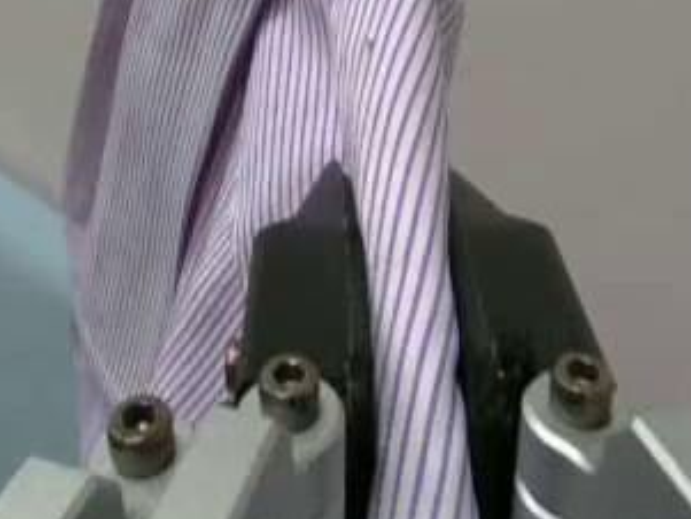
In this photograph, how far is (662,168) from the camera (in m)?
0.64

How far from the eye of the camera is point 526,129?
705 mm

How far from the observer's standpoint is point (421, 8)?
0.443 feet

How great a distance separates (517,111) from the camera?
70.7 centimetres

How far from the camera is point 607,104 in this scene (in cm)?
66.1

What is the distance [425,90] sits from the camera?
0.425 ft
